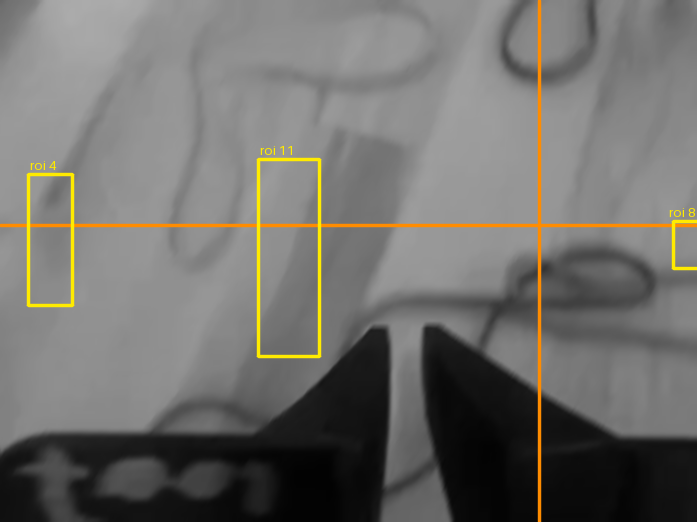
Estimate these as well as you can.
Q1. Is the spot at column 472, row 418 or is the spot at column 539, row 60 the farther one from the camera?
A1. spot at column 539, row 60

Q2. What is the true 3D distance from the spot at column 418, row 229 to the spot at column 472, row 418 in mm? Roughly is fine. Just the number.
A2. 74

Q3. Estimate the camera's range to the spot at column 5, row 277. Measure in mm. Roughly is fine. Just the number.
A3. 172

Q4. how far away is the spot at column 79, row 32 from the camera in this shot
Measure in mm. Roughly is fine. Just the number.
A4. 203

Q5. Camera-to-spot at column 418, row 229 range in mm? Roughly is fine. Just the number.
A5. 136

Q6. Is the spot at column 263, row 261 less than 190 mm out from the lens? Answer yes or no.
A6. Yes.

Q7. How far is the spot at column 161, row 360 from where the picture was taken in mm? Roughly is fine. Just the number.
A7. 145

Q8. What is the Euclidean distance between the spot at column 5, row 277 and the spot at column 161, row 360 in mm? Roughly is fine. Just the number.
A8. 75

